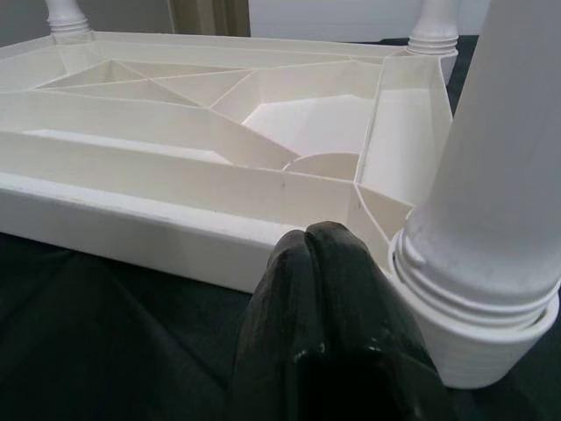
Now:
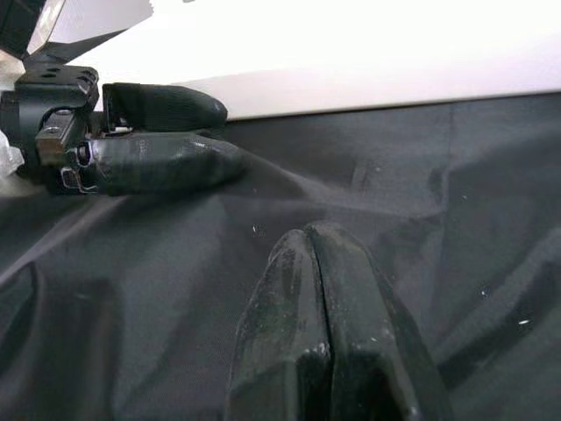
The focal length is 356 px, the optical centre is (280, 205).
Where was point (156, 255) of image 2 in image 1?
out of view
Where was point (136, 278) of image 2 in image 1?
out of view
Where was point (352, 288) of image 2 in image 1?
on the gripper
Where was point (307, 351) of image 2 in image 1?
on the gripper
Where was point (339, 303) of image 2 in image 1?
on the gripper
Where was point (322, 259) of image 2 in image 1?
on the gripper
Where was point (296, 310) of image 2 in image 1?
on the gripper
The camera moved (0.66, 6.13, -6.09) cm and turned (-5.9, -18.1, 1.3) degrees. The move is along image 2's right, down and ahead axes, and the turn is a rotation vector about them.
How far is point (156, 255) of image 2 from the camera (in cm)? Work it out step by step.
Same point in image 1: out of view, so can't triangulate
Depth ≈ 15.0 cm
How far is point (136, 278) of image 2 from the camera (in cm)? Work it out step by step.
Same point in image 1: out of view, so can't triangulate
Depth ≈ 14.3 cm
